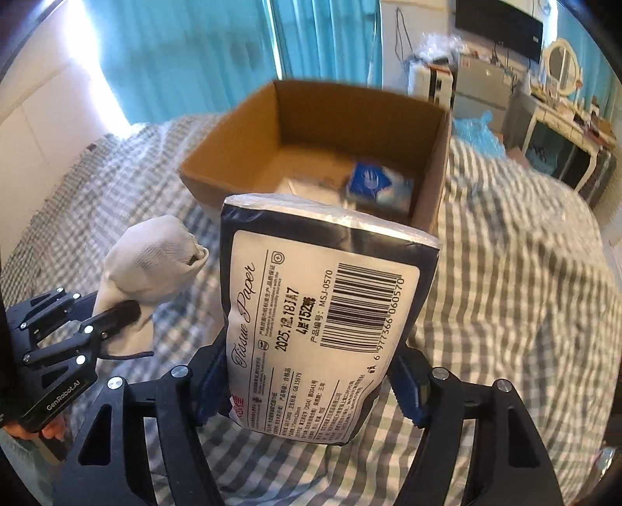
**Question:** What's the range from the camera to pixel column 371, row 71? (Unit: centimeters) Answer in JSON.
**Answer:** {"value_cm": 143.5}

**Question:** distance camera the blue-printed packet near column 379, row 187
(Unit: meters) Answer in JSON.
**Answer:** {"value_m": 0.245}

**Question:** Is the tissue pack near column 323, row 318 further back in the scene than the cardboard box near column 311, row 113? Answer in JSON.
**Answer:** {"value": false}

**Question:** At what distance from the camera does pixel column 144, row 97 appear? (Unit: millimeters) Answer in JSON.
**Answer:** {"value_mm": 757}

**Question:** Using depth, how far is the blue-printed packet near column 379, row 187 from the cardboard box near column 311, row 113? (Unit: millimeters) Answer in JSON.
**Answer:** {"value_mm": 135}

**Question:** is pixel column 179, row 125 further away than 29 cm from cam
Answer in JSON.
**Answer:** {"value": true}

